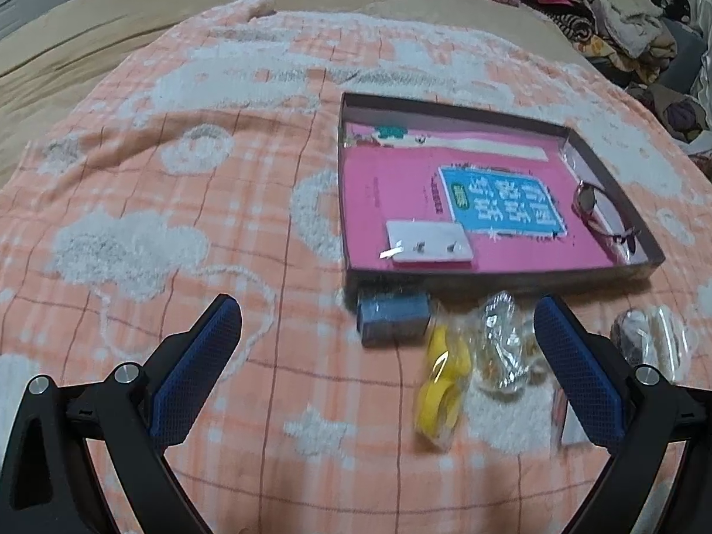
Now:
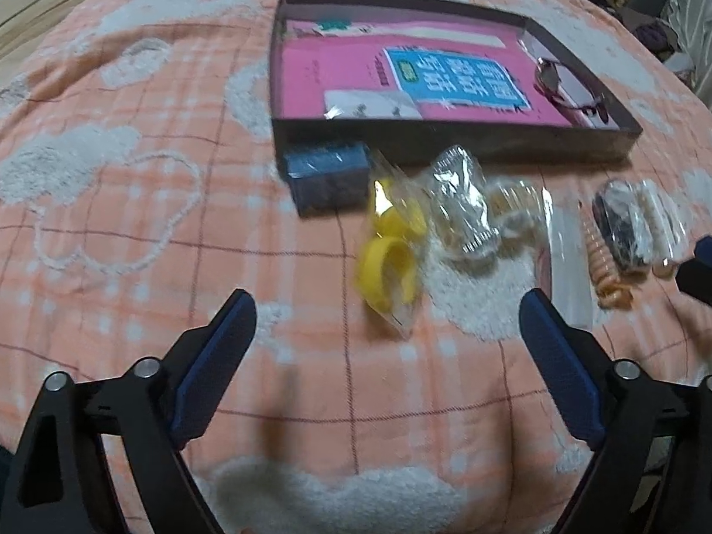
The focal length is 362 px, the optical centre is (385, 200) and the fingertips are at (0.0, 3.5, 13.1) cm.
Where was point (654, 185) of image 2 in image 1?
[668, 309]
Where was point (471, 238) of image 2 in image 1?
[506, 374]
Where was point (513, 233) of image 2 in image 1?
[541, 369]
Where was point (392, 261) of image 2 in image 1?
[445, 400]
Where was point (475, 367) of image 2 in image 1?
[497, 476]
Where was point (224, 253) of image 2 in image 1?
[297, 375]
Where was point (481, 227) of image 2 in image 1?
[515, 366]
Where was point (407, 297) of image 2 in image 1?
[452, 423]
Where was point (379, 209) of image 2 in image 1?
[437, 357]
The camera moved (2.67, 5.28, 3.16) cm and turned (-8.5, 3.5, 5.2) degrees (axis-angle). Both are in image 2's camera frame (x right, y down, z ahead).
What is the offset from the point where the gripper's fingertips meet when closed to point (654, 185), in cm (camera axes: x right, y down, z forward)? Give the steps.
In image 1: (668, 309)
Lens distortion: too large to triangulate
Depth ≈ 24.0 cm
Right of the camera ≈ 22.5 cm
Down from the camera ≈ -1.3 cm
Offset = (right, down, depth) − fingertips = (22.5, -1.3, 24.0) − (0.0, 3.5, 13.1) = (22.5, -4.8, 10.9) cm
Is that point where the fingertips would close? no
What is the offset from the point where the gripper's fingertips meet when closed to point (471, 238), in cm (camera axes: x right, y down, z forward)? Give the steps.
In image 1: (506, 374)
Lens distortion: too large to triangulate
Depth ≈ 18.7 cm
Right of the camera = (x − centre x) × depth / focal length = (471 − 385) × 18.7 / 362 = 4.4 cm
Down from the camera = (y − centre y) × depth / focal length = (238 − 200) × 18.7 / 362 = 2.0 cm
Offset = (right, down, depth) − fingertips = (4.4, 2.0, 18.7) − (0.0, 3.5, 13.1) = (4.4, -1.5, 5.6) cm
Is that point where the fingertips would close? no
